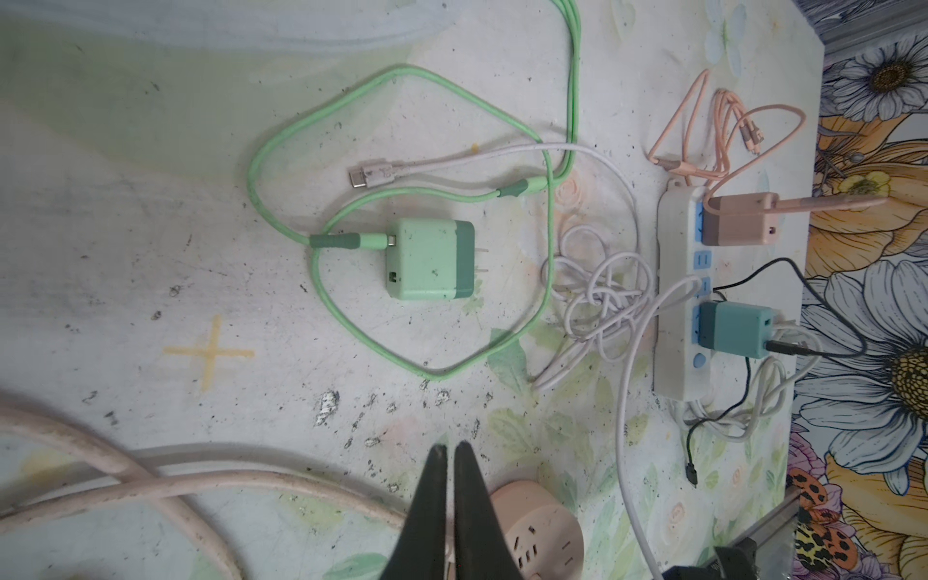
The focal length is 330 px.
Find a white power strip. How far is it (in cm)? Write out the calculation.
Location: (681, 359)
Edges: (682, 400), (687, 185)
Size in pixels = sqrt((687 - 682)**2 + (400 - 185)**2) = 215 px
True size ~ 18.9 cm
Depth = focal length * true size / size in pixels = 330 * 18.9 / 215 = 29.0 cm
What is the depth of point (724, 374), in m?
0.409
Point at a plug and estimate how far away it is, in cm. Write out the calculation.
Location: (430, 256)
Edges: (386, 258), (474, 258)
Size in pixels = 474 - 386 = 88 px
True size ~ 4.8 cm
Depth = focal length * true size / size in pixels = 330 * 4.8 / 88 = 18.0 cm
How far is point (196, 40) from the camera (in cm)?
14.1
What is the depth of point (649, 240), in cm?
31.3
